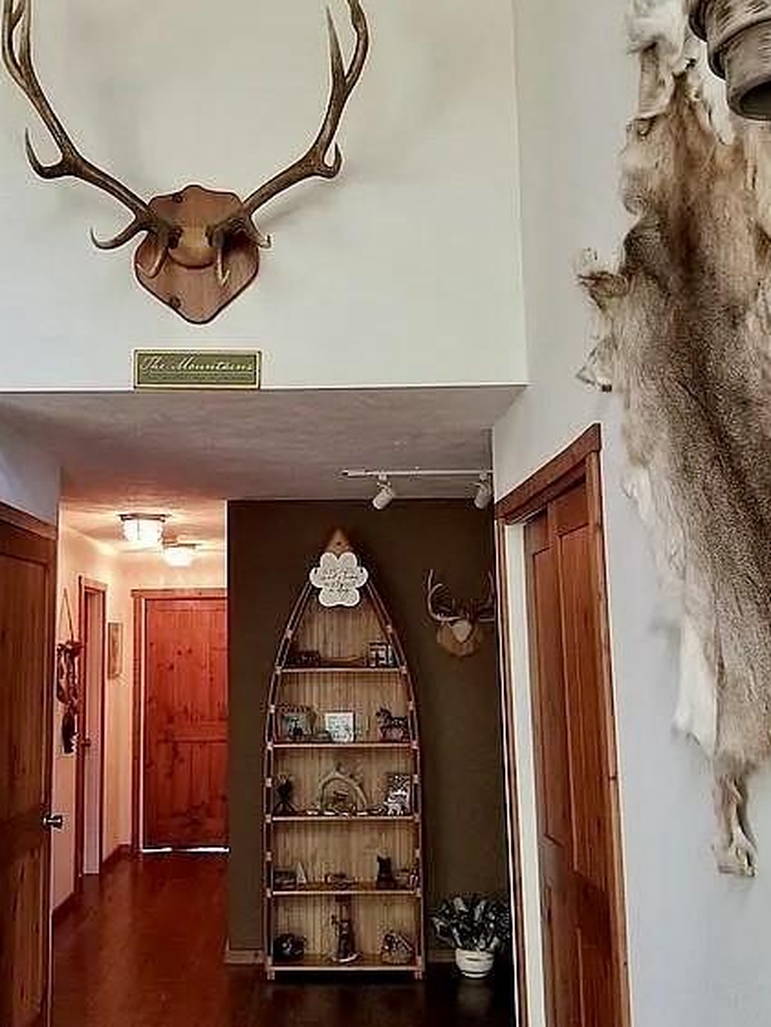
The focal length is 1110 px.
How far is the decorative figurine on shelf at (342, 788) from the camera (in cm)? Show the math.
Opposite edges: (338, 761), (338, 815)
Actual size ≈ 27.5 cm
Size in pixels = 815 - 761 = 54 px
Distance from the camera = focal length * actual size / size in pixels = 1110 * 27.5 / 54 = 565.3 cm
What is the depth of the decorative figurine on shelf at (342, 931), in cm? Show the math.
Opposite edges: (342, 897), (346, 965)
Actual size ≈ 33.2 cm
Size in pixels = sqrt((346 - 342)^2 + (965 - 897)^2) = 68 px
Distance from the camera = focal length * actual size / size in pixels = 1110 * 33.2 / 68 = 541.9 cm
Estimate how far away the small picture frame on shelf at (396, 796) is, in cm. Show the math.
Opposite edges: (398, 771), (398, 816)
Actual size ≈ 22.6 cm
Size in pixels = 816 - 771 = 45 px
Distance from the camera = focal length * actual size / size in pixels = 1110 * 22.6 / 45 = 557.5 cm
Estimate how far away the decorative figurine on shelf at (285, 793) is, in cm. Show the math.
Opposite edges: (284, 776), (284, 816)
Actual size ≈ 20.4 cm
Size in pixels = 816 - 776 = 40 px
Distance from the camera = focal length * actual size / size in pixels = 1110 * 20.4 / 40 = 566.1 cm
